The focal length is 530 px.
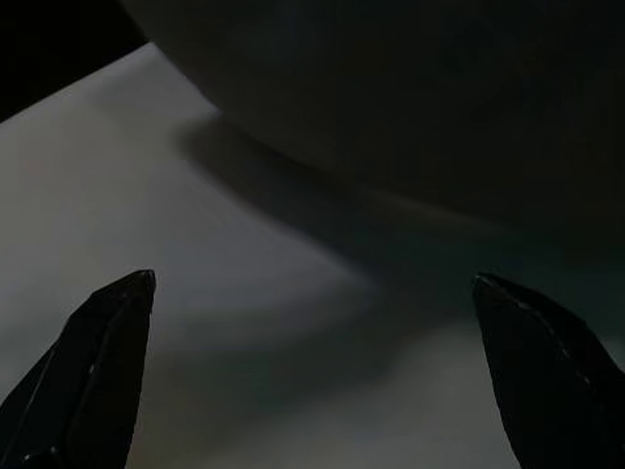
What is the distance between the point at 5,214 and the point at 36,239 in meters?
0.031

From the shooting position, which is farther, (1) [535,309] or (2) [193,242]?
(2) [193,242]

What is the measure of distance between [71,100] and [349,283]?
263 millimetres

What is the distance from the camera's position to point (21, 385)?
0.074 metres

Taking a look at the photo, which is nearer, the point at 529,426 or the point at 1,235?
the point at 529,426

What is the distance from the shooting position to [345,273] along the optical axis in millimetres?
335

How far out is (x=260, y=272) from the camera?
33.3cm

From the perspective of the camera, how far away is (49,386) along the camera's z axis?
0.073 metres

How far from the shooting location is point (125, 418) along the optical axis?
0.089m

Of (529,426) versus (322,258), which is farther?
(322,258)

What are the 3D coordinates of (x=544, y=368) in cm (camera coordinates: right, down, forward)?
(3.7, 2.2, 9.0)

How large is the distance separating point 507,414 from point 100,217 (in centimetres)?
30.7

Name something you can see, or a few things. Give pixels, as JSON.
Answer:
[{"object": "pillow", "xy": [441, 54]}, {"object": "seat", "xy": [180, 289]}]

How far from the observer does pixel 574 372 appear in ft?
0.266

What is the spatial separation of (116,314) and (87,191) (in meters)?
0.302

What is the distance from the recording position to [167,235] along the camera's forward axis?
346 mm

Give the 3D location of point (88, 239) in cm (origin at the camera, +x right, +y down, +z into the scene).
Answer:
(-14.5, 0.3, 33.5)

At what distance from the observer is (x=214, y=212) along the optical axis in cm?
36.3
